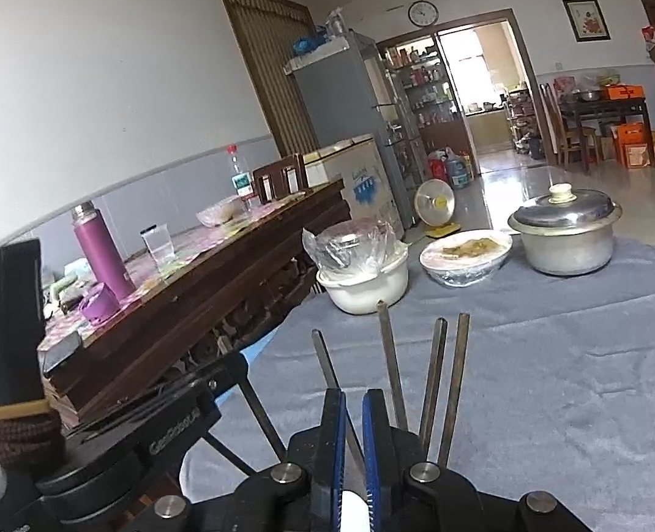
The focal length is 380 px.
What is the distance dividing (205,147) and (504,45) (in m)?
3.981

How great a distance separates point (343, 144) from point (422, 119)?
9.266 ft

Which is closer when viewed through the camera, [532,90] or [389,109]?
[389,109]

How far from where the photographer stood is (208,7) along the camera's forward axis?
2250mm

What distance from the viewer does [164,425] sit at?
0.374 feet

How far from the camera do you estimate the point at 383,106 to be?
310.4 centimetres

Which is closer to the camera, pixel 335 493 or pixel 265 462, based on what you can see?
pixel 335 493

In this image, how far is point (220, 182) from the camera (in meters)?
2.214

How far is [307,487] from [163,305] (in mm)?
577

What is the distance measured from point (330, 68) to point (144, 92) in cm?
173.4

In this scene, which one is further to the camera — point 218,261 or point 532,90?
point 532,90

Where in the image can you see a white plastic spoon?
[358,524]

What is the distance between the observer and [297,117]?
10.231ft

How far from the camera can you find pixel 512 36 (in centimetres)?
368.6

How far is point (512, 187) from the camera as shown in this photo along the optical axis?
355.3cm

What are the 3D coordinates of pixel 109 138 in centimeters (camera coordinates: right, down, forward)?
(-106.5, -64.2, 154.8)

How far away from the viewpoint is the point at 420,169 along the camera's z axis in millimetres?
3874

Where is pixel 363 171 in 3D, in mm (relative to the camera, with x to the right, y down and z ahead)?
(241, -646, 2495)
